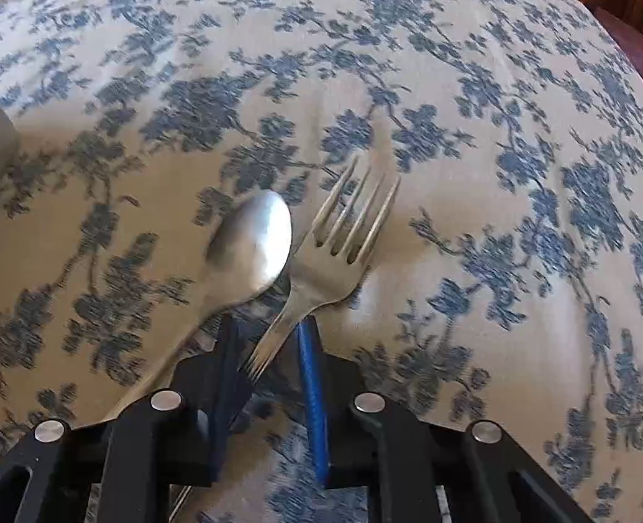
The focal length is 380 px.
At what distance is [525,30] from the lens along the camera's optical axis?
0.920ft

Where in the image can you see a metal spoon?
(257, 239)

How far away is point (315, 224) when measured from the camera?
15.4 centimetres

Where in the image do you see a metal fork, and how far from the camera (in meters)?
(347, 239), 0.152 meters

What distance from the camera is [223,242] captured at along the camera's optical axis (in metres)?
0.140

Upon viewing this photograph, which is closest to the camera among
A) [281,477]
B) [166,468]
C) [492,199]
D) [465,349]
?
[166,468]

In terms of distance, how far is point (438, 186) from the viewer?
17.1cm

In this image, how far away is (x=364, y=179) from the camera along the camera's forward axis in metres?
0.168

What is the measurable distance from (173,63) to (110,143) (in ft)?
0.234

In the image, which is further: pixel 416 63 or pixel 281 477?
pixel 416 63

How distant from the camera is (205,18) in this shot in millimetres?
227

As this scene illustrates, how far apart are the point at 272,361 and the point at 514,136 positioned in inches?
7.17

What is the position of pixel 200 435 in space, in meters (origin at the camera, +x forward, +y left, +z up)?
(0.071, 0.024, -0.037)

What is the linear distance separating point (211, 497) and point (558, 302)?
159 mm

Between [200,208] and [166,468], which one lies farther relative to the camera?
[200,208]

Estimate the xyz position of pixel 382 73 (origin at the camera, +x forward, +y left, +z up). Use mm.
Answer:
(209, -39, 111)

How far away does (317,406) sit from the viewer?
8.3 cm

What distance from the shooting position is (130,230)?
0.144 meters

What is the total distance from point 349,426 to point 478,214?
0.405 ft
